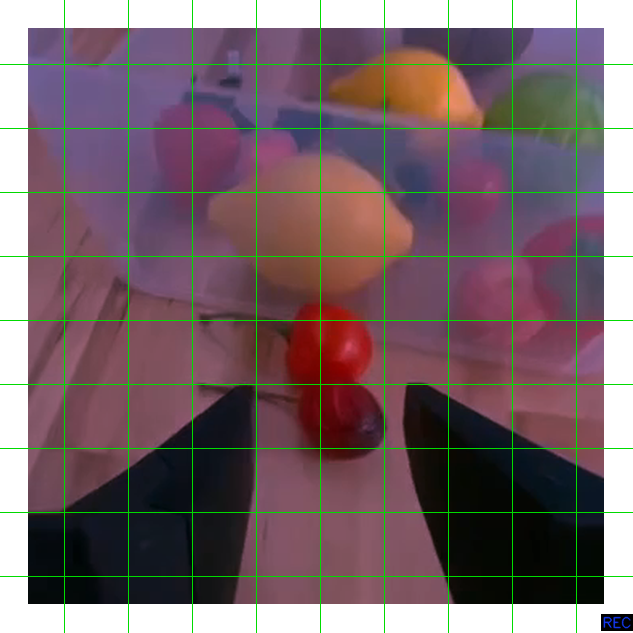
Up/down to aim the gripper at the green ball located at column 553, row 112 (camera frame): up
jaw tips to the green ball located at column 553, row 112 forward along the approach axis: 107 millimeters
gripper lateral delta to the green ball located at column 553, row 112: 87 millimeters right
